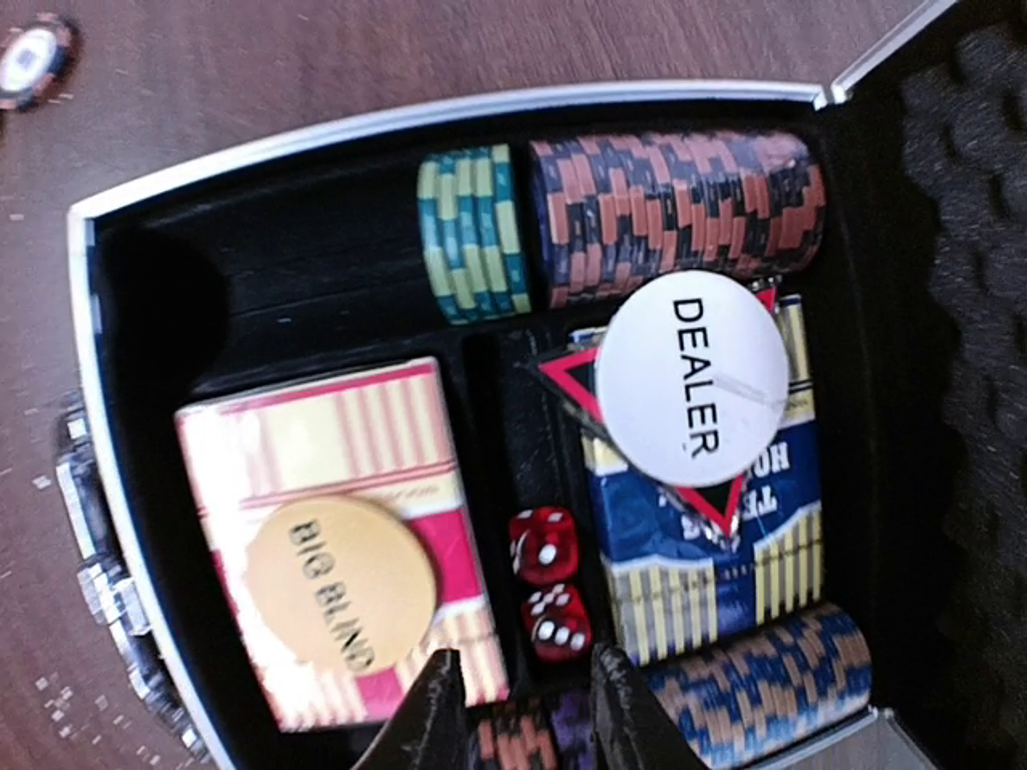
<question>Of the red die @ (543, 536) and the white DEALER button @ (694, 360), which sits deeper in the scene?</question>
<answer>The red die.</answer>
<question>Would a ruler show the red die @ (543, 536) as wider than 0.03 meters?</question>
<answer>No.</answer>
